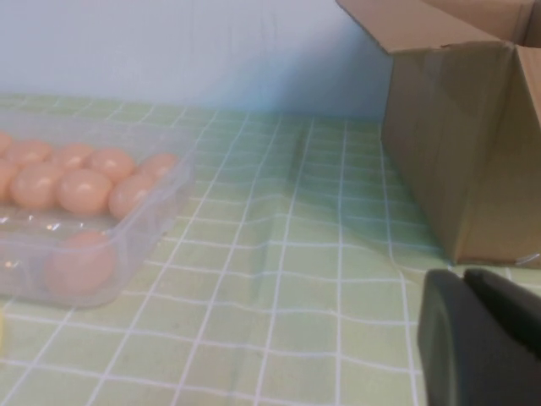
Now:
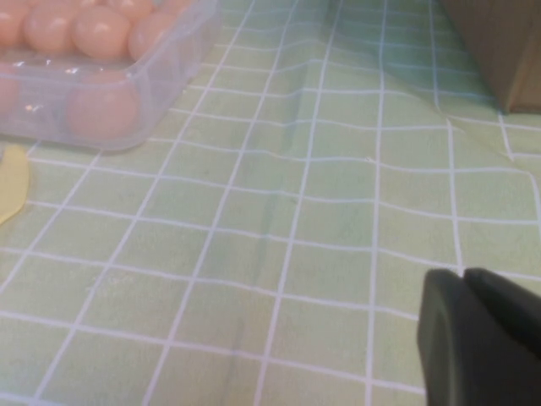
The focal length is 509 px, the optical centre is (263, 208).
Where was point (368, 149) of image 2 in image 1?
[329, 301]
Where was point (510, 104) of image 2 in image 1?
[457, 256]
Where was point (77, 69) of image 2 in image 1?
[58, 225]
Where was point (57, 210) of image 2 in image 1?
[27, 369]
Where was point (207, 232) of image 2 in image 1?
[174, 390]
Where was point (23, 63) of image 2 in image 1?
[6, 218]
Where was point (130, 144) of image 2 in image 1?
[104, 298]
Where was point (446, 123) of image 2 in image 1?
[400, 276]
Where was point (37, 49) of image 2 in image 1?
[21, 205]
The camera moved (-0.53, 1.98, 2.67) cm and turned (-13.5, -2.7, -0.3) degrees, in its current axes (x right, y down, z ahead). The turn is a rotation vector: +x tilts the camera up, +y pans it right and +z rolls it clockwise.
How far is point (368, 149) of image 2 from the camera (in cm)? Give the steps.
Match in image 1: (329, 301)
Lens distortion: small
With the camera's turn undone = (329, 301) rotated by (13.5, 2.7, 0.3) degrees = (352, 181)
Parallax in y = 181 - 149 = 32 px
Pixels from centre = 181 - 208 = -27 px
Depth = (focal length × move down - pixels from centre × move ahead) / parallax = (509 × 1.98 - (-27) × 2.67) / 32 = (1007.82 - (-72.09)) / 32 = 1079.91 / 32 = 33.7 cm
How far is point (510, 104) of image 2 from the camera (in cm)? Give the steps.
Match in image 1: (457, 256)
Lens distortion: small
With the camera's turn undone = (457, 256) rotated by (13.5, 2.7, 0.3) degrees = (486, 136)
Parallax in y = 136 - 104 = 32 px
Pixels from centre = 136 - 208 = -72 px
Depth = (focal length × move down - pixels from centre × move ahead) / parallax = (509 × 1.98 - (-72) × 2.67) / 32 = (1007.82 - (-192.24)) / 32 = 1200.06 / 32 = 37.5 cm
